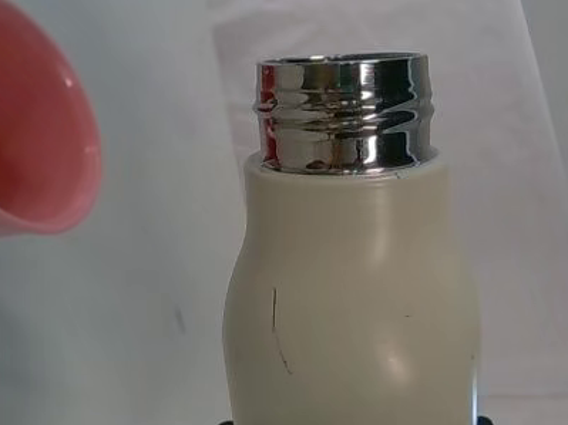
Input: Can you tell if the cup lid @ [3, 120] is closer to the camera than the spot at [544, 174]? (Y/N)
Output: Y
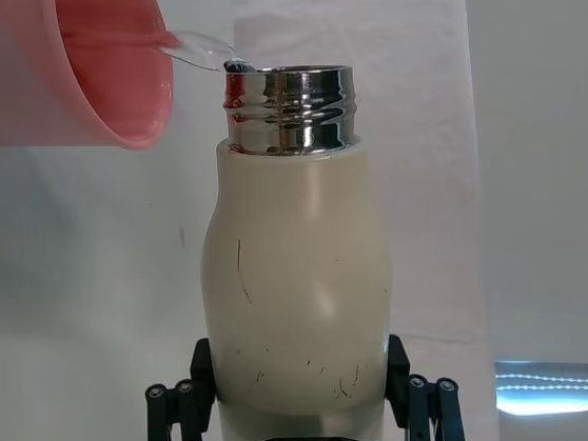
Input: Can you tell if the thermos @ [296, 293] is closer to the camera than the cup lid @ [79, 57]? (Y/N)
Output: Y
